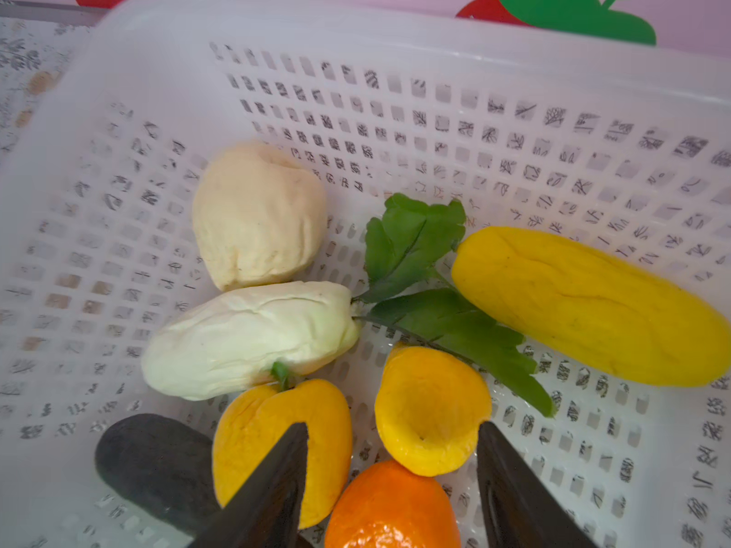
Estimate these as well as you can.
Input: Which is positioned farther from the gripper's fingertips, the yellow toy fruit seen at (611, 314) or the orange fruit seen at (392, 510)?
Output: yellow toy fruit
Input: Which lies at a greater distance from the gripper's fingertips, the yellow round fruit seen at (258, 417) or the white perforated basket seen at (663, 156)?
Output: white perforated basket
